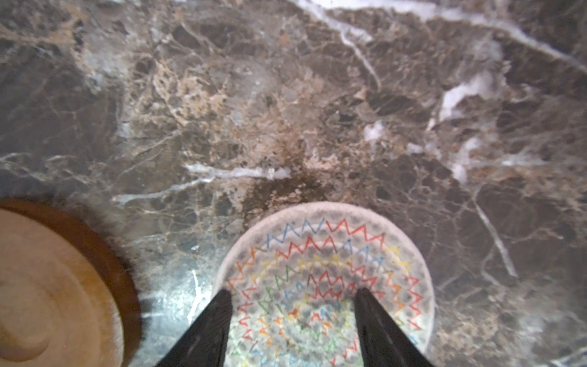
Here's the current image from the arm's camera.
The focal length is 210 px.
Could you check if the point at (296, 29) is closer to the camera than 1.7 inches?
no

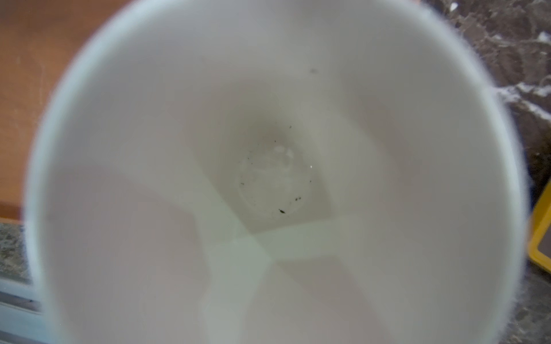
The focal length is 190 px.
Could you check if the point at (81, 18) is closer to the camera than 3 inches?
no

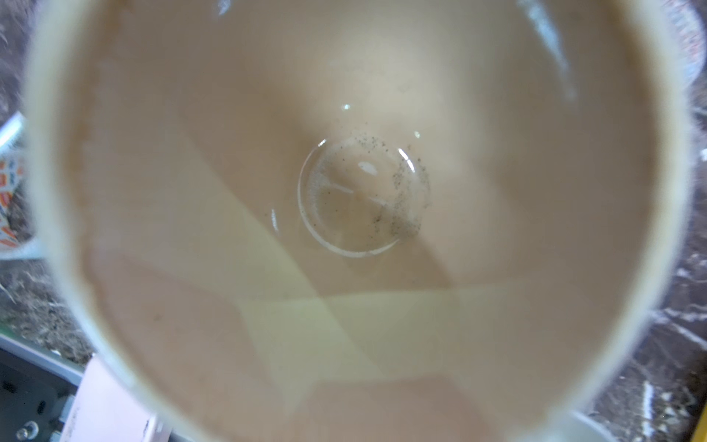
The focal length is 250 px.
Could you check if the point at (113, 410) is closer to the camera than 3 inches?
no

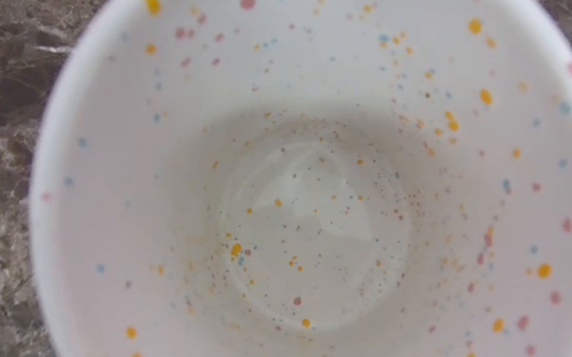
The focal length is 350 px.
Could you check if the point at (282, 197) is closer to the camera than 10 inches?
yes

